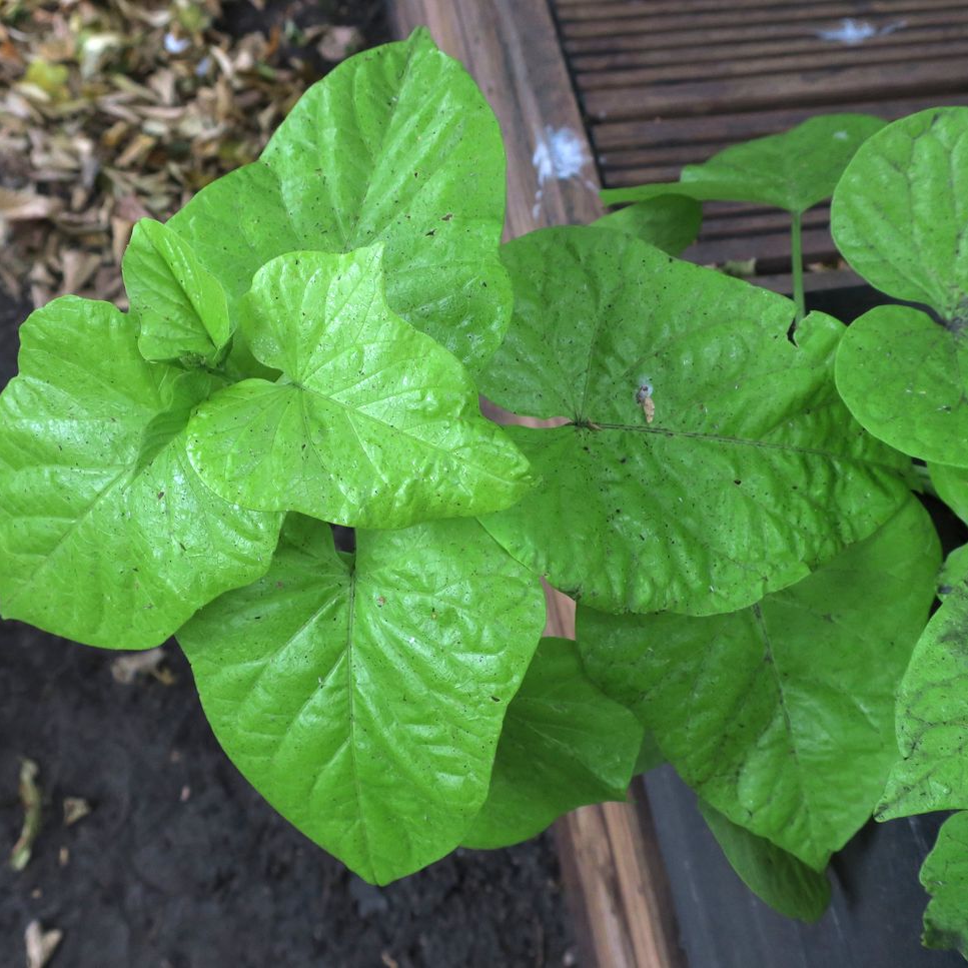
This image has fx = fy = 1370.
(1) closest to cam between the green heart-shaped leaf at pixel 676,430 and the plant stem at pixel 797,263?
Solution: the green heart-shaped leaf
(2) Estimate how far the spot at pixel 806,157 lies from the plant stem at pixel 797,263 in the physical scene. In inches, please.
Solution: 1.3 in
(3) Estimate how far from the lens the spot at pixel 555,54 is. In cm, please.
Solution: 48.0 cm
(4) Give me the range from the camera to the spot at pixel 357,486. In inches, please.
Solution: 11.5 in
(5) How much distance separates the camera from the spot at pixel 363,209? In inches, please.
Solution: 13.4 in
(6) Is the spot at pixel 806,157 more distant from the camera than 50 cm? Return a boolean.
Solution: false
